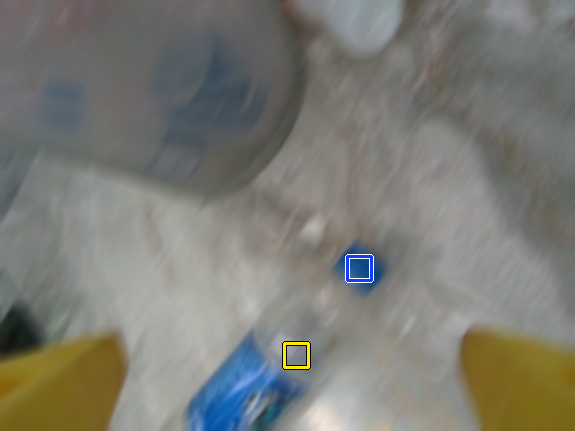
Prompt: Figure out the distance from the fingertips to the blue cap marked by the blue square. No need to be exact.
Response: 6 in

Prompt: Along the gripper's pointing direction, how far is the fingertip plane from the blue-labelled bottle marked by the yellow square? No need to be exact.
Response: 4 in

